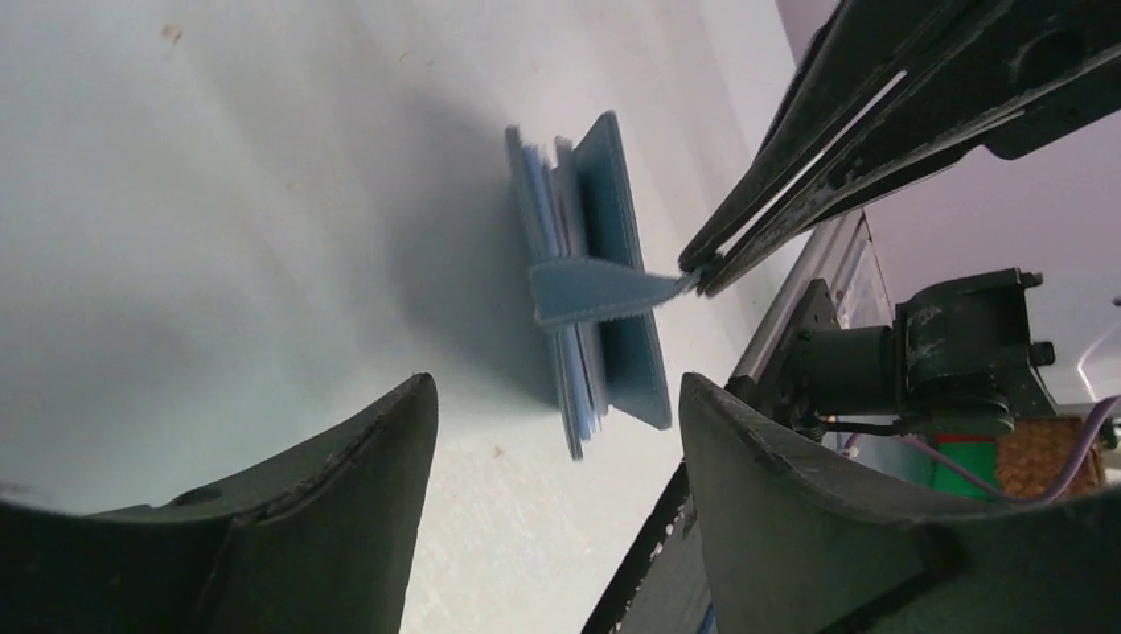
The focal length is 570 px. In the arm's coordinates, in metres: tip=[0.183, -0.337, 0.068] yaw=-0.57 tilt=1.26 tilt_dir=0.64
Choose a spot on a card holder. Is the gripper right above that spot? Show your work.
Card holder: at (596, 293)
Spot straight below the gripper: (419, 399)
Error right in the picture ≈ 0.009 m
Error up in the picture ≈ 0.026 m
Picture right, in the arm's axes = (cos(yaw), sin(yaw)) = (cos(-0.57), sin(-0.57)) = (0.842, -0.540)
Picture up, in the arm's axes = (-sin(yaw), cos(yaw)) = (0.540, 0.842)
Move = error right × picture right + error up × picture up = 0.009 × (0.842, -0.540) + 0.026 × (0.540, 0.842) = (0.022, 0.017) m
New position = tip + move = (0.183, -0.337) + (0.022, 0.017) = (0.205, -0.320) m
Distance to move = √(0.022² + 0.017²) = 0.028 m
Lined up (within 0.02 m)? 0.028 ≥ 0.02, so no
